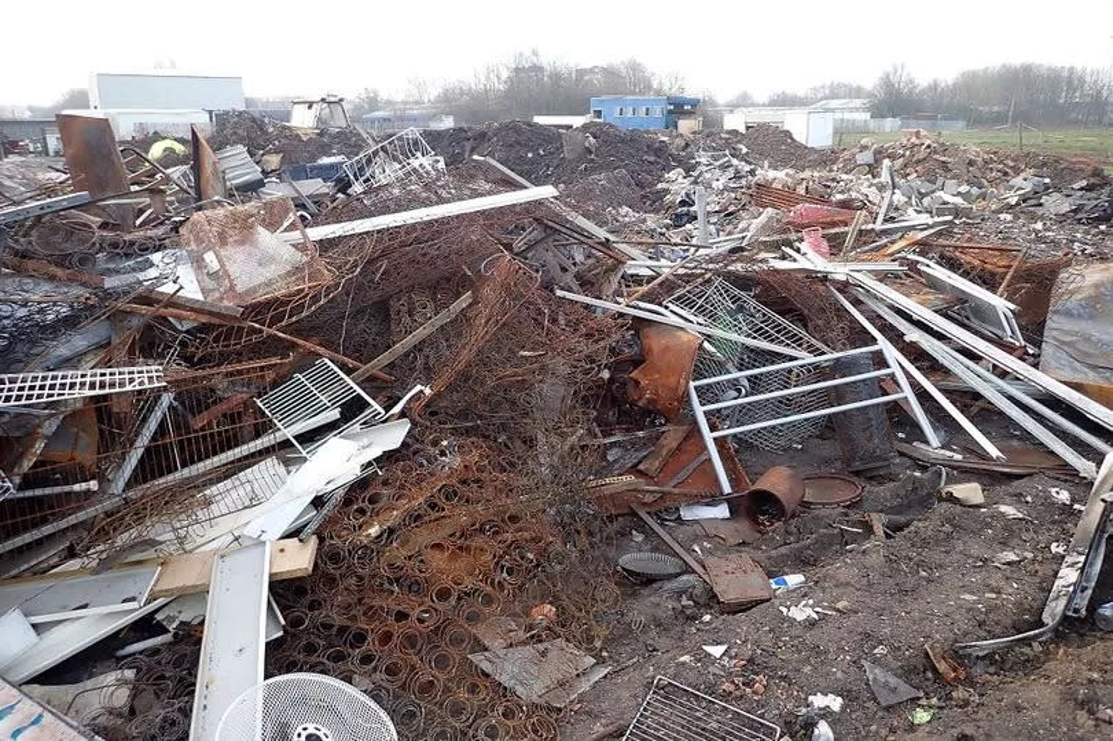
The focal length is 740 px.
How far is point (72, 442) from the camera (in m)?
3.520
